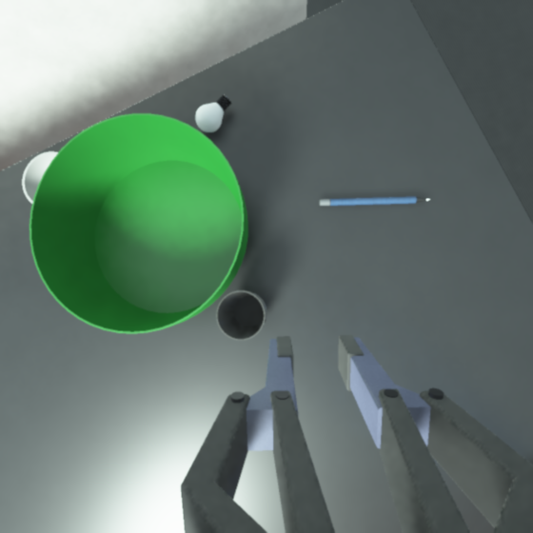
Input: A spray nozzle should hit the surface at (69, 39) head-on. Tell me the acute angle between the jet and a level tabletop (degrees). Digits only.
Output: 0
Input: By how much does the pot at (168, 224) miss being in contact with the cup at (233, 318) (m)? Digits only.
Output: 0.005
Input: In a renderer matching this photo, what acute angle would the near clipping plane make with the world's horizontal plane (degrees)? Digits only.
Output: 6
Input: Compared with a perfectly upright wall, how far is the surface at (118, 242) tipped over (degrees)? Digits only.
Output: 90
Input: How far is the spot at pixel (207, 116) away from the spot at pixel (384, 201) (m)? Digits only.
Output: 0.264
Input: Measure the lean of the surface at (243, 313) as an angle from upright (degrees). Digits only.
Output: 90
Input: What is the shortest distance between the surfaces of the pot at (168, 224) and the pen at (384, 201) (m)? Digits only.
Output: 0.103
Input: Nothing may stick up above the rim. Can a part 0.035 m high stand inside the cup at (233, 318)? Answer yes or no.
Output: Yes.
